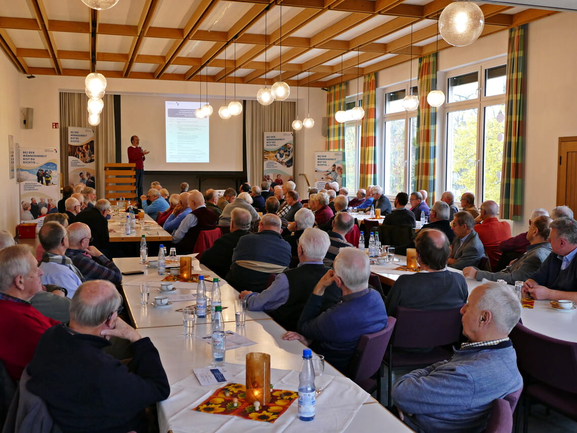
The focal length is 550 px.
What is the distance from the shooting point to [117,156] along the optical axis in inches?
629

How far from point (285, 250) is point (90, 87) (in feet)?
13.1

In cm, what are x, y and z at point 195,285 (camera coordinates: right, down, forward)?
(-73, 54, 433)

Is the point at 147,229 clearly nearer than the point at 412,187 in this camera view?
Yes

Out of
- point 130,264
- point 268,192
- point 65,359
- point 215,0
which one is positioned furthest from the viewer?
point 268,192

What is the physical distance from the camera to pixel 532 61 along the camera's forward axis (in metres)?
8.97

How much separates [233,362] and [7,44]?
10705mm

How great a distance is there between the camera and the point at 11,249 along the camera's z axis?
2.67 m

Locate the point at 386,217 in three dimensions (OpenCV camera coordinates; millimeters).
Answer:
(1418, 7, 7916)

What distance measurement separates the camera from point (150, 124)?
645 inches

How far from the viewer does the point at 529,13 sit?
344 inches

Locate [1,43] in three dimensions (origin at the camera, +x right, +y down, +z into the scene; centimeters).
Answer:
(-558, -337, 1076)

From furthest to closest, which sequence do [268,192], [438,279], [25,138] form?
[25,138], [268,192], [438,279]

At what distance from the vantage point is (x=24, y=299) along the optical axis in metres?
2.65

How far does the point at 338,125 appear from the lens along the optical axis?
1551 centimetres

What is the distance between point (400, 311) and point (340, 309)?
0.60 metres

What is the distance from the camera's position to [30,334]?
8.02ft

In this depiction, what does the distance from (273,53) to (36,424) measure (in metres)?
11.3

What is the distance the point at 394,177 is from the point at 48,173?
820cm

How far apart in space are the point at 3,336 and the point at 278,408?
1.27 meters

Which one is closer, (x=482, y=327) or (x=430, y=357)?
(x=482, y=327)

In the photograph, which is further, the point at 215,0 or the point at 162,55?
the point at 162,55

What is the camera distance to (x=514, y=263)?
15.8 feet
